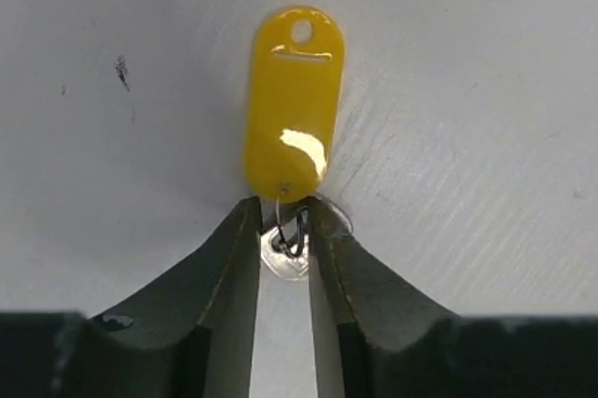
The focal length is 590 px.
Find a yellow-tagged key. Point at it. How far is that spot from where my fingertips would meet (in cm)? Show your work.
Where the fingertips would meet: pixel (281, 210), depth ≈ 14.9 cm
Yellow-tagged key: pixel (300, 45), depth ≈ 13.8 cm
Ahead = object depth − fingertip depth = 13.8 − 14.9 = -1.1 cm
Right of the fingertips ≈ 0.4 cm
Down from the fingertips ≈ -4.0 cm
Total distance = √(ahead² + right² + down²) = √((-1.1)² + 0.4² + (-4.0)²) = 4.2 cm
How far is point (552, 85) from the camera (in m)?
0.160
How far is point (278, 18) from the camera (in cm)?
13.6
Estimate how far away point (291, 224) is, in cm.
15.3
